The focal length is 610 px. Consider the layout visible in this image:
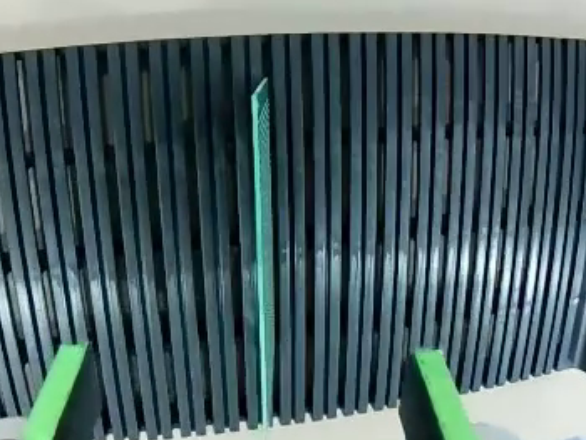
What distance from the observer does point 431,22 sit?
26.3cm

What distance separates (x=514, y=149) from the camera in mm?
264

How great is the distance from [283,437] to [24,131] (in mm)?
203

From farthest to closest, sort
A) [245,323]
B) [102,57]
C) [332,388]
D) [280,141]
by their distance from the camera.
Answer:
1. [332,388]
2. [245,323]
3. [280,141]
4. [102,57]

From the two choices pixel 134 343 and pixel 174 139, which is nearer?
pixel 174 139

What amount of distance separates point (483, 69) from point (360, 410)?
0.172 m

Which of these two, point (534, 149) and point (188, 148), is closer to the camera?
point (188, 148)

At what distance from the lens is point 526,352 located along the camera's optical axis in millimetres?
302

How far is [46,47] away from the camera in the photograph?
0.207 meters

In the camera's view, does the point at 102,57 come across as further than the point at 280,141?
No

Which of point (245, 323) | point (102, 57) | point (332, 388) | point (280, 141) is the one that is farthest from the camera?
point (332, 388)

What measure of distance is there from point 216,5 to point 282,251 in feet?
0.354

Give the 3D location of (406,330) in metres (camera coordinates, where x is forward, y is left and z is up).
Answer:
(0.283, -0.055, -0.053)

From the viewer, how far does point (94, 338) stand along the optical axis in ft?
0.819

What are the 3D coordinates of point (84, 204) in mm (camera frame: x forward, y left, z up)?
(229, 83, 6)

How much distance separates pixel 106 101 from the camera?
0.729ft

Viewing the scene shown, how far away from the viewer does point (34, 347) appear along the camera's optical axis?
0.239m

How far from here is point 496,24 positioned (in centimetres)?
27.1

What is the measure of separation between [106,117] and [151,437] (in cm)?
15.0

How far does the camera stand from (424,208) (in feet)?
0.860

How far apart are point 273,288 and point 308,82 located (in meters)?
0.089

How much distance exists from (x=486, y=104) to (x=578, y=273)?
11.2 cm

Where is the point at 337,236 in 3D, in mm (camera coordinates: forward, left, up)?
(257, -19, -7)
